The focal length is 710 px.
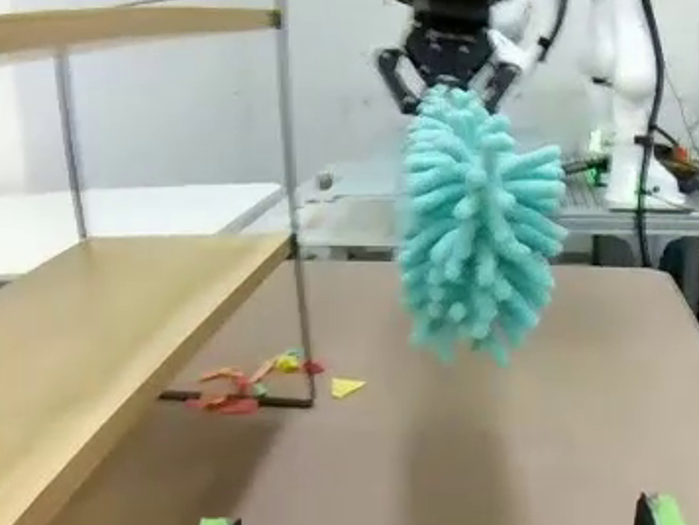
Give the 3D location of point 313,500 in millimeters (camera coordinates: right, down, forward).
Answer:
(-28, 171, 493)

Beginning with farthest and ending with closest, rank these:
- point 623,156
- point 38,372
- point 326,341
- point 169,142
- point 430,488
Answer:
point 169,142, point 623,156, point 326,341, point 430,488, point 38,372

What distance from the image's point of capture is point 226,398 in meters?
0.642

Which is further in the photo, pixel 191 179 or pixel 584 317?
pixel 191 179

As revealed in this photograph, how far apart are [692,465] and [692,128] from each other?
216.2 cm

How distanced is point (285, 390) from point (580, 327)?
330mm

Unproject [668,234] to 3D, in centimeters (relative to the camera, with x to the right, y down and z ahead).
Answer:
(81.9, -8.4, 170.3)

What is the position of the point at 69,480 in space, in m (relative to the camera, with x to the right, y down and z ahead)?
(-0.118, 0.088, 0.270)

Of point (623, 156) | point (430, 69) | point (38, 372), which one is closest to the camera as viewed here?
point (38, 372)

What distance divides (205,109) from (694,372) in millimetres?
2679

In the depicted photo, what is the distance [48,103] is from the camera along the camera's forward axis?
1.920 m

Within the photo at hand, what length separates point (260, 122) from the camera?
339.6 centimetres

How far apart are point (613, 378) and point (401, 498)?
0.858 ft

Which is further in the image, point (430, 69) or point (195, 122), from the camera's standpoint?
point (195, 122)

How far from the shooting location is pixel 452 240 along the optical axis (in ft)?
0.894

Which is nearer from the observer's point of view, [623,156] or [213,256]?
[213,256]

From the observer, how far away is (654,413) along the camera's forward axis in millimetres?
565

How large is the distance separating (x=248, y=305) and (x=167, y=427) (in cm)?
28.5

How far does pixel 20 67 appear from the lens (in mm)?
1792

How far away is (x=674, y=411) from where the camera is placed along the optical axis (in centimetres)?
56.3

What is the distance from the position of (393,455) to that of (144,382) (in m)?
0.261

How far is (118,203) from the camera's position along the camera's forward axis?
1.498m

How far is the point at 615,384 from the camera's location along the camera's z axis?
2.025 feet
